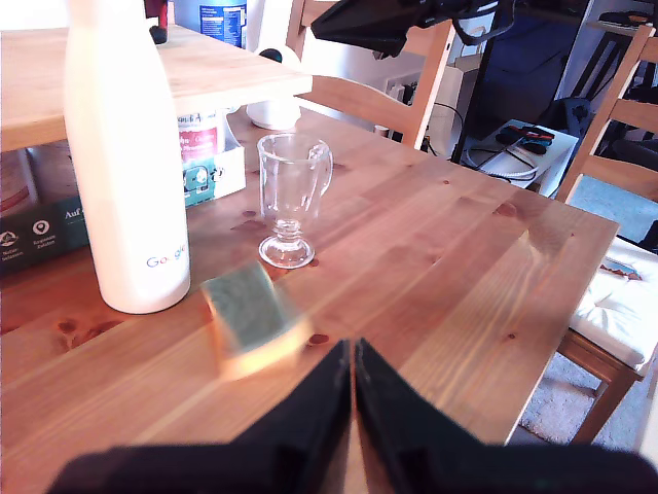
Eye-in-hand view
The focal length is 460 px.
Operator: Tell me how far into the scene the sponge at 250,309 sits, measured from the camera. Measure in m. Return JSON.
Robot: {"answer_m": 0.364}
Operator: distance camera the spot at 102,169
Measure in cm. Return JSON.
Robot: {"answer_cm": 30.7}
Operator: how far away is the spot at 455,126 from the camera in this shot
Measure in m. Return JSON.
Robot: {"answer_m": 1.793}
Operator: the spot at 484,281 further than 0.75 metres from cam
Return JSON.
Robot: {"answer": false}
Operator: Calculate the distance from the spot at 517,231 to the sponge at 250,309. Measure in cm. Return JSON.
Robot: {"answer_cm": 36.9}
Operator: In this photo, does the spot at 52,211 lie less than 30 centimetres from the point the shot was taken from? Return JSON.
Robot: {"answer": false}
